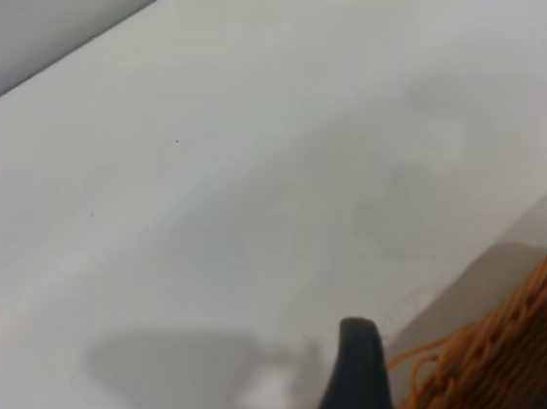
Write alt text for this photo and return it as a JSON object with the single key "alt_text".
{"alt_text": "Close view of a pale surface with soft shadows, a dark blurry fingertip at the bottom and an orange-brown woven or stringy item in the lower right corner."}
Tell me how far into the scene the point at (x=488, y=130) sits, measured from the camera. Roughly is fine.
Roughly 0.35 m.
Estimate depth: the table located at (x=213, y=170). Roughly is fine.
About 0.35 m from the camera.
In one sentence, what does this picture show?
A mostly bare, pale surface with soft shadows is seen up close, with a dark gripper finger at the bottom edge and an orange-brown, cord-like textured item in the lower right corner.
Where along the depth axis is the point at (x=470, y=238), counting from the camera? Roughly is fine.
About 0.33 m.
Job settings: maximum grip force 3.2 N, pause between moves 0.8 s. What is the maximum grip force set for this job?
3.2 N
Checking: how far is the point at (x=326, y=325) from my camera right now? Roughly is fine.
The point at (x=326, y=325) sits about 0.32 m away.
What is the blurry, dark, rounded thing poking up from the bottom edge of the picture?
It looks like the tip of one of the gripper's fingers.
